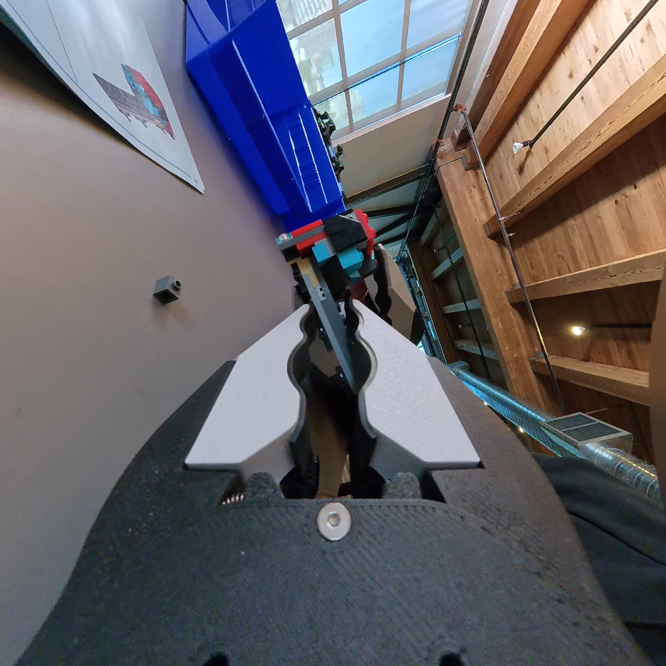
Operator: Tell me the distance from the camera to the spot at pixel (x=68, y=375).
Robot: 87 millimeters
Operator: Depth estimate for the spot at pixel (x=20, y=622), please.
Robot: 62 millimeters
Operator: Report the depth value at the spot at pixel (x=494, y=322).
Robot: 4821 millimeters
Operator: Along the viewing direction, how far away is the spot at pixel (x=171, y=21)?
Robot: 268 millimeters
Operator: Compare the depth of the spot at pixel (x=119, y=282) and the spot at pixel (x=657, y=634); which is closer to the camera?
Robot: the spot at pixel (x=119, y=282)
